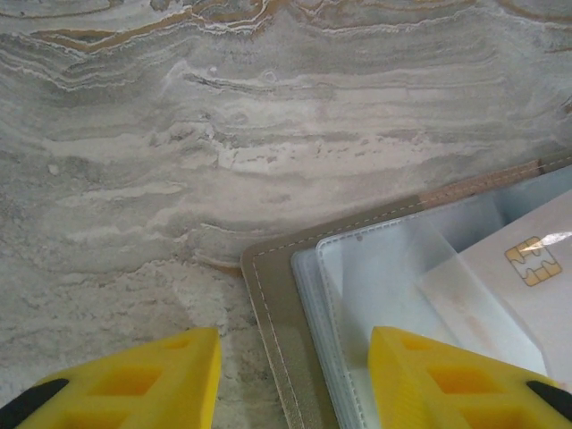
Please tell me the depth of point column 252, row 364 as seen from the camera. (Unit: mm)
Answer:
Approximately 99 millimeters.
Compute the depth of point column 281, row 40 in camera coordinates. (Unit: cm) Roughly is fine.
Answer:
Maybe 11 centimeters.
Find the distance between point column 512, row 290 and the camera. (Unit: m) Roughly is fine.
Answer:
Roughly 0.10 meters from the viewpoint.
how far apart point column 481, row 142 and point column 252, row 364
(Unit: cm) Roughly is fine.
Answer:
Best guess: 10 centimeters.
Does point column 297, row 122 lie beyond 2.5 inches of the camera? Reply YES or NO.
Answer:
YES
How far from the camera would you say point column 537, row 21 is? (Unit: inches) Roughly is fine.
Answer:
It's 5 inches away.
